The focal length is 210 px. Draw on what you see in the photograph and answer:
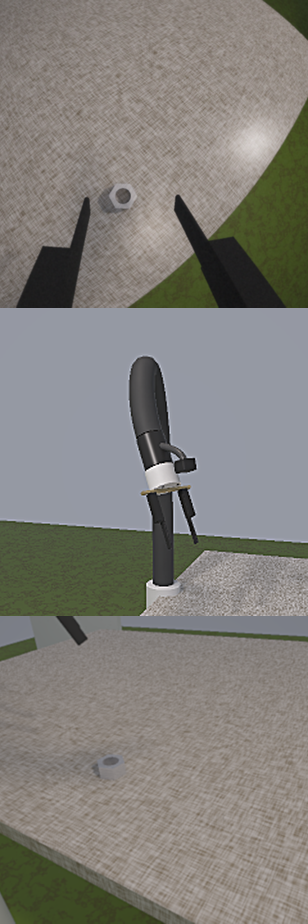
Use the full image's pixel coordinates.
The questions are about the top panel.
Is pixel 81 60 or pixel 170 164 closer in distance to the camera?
pixel 170 164

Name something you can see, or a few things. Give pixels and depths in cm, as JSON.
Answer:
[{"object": "nut", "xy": [116, 189], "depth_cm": 31.0}]

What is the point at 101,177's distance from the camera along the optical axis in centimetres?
33.1

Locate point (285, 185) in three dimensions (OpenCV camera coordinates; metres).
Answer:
(0.944, 0.214, 1.246)

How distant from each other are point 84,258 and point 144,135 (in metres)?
0.235

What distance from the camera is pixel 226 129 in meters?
0.384

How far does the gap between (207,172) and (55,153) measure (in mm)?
271

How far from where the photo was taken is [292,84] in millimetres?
449

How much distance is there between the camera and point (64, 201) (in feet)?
1.026

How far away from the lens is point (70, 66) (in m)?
0.376

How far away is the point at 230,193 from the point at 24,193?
0.368 m

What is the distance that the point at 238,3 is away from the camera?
20.26 inches

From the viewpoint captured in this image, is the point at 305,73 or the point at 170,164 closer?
the point at 170,164

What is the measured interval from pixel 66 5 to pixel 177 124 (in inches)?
17.91

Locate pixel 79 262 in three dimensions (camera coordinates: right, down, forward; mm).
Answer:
(-33, 50, 80)

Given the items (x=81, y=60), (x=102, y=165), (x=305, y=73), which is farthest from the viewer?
(x=305, y=73)

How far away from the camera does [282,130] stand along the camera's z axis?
40.6 cm

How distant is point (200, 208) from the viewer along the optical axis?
34.1cm
